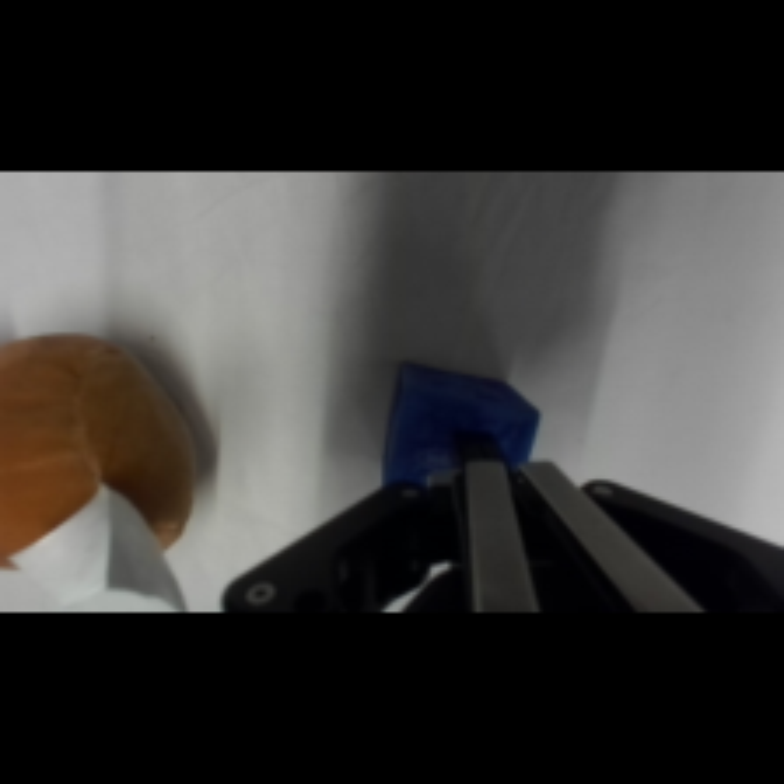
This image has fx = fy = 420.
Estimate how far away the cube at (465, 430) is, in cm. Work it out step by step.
True size ≈ 5.5 cm
Edges: (389, 424), (532, 437)
Size in the image = sqrt((532 - 389)^2 + (437 - 424)^2) = 144 px
Depth = focal length * true size / size in the image = 420 * 5.5 / 144 = 16.0 cm
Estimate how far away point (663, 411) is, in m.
0.22
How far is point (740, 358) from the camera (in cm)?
21.2
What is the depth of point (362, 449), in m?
0.22
